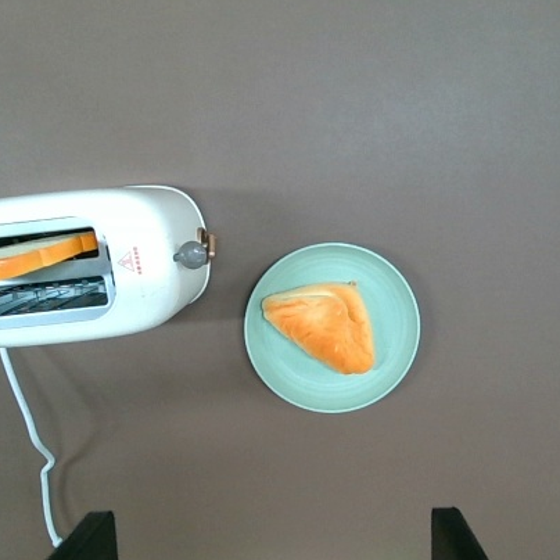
Pushing the toaster @ 142,268 in a straight line until it touches the orange toast slice @ 323,316: which way does the toaster @ 142,268 travel in the camera's view, right or left? right
Which of the toaster @ 142,268 or the orange toast slice @ 323,316 does not have the other one to its left, from the camera's view? the toaster
Which would need the larger protective sleeve, the pale green plate @ 311,386 or the orange toast slice @ 323,316? the pale green plate
